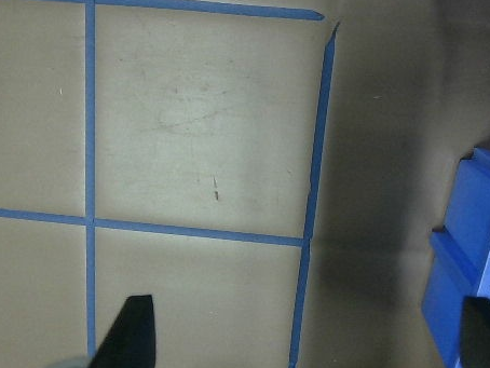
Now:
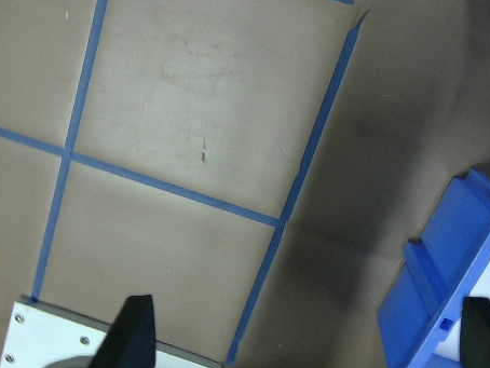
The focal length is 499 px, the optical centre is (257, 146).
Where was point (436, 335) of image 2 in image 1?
hidden
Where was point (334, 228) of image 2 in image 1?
[357, 234]
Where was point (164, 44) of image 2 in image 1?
[156, 98]
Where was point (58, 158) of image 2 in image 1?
[83, 227]
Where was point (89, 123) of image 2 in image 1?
[103, 187]
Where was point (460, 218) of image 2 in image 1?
[475, 199]
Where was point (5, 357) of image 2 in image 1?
out of view
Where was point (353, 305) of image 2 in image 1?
[395, 306]
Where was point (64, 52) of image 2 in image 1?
[65, 126]
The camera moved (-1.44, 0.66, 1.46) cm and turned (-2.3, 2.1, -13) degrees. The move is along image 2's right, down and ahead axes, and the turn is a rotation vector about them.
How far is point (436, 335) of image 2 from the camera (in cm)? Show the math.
Same point in image 1: hidden, so can't triangulate
Depth ≈ 39.3 cm
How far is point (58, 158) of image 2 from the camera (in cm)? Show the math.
Same point in image 1: (83, 227)
Lens distortion: small
With the camera's turn undone = (83, 227) rotated by (2.3, -2.1, 13) degrees = (51, 164)
Disparity in x = 51 - 58 = -7 px, too small to triangulate
Depth ≈ 53.4 cm
